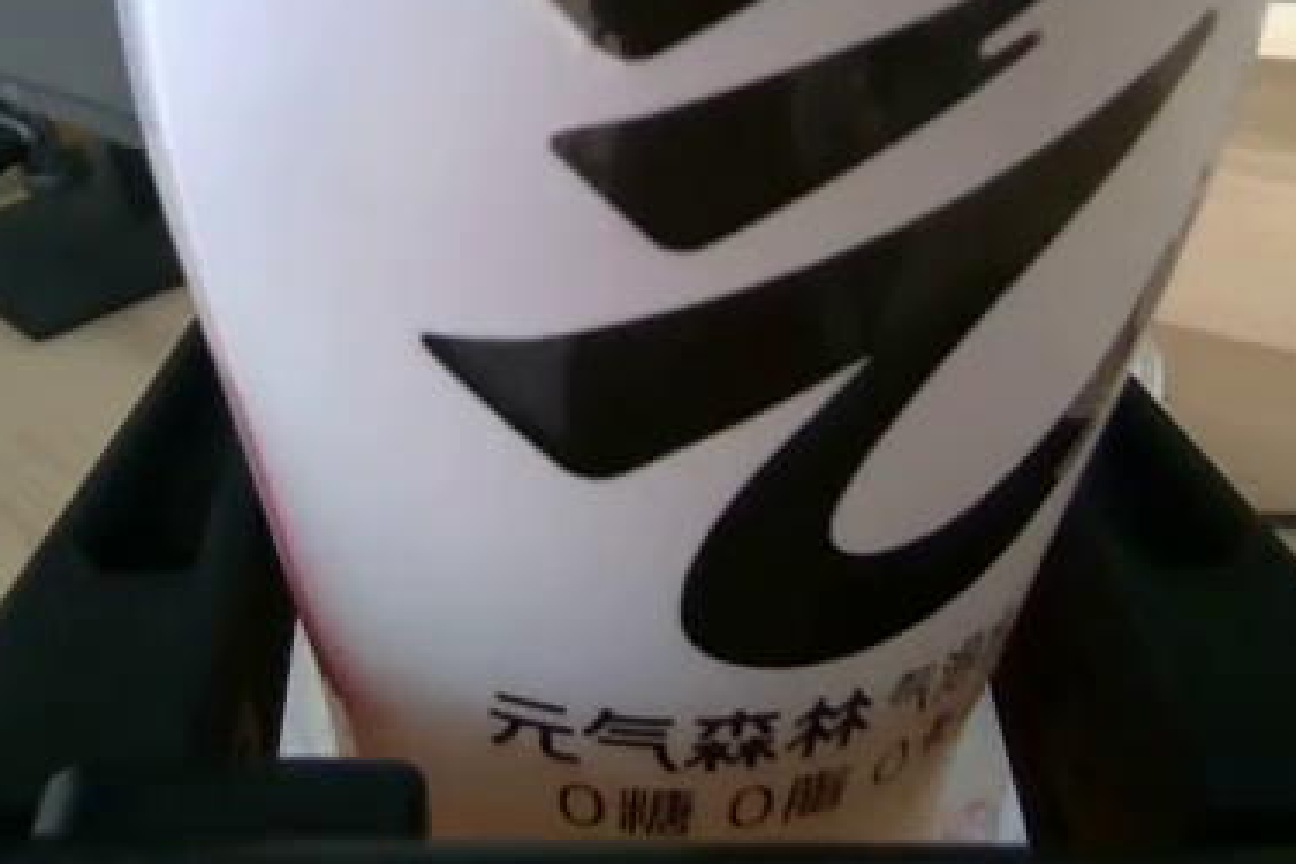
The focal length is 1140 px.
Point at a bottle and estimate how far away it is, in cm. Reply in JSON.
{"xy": [675, 302], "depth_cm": 5.8}
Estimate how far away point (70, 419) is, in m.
0.556
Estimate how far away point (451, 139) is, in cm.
5.5
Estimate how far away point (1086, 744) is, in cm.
8.0
